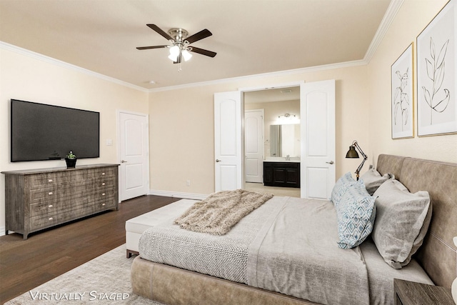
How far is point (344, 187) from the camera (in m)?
2.361
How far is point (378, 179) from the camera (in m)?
2.023
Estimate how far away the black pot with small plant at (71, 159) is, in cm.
367.4
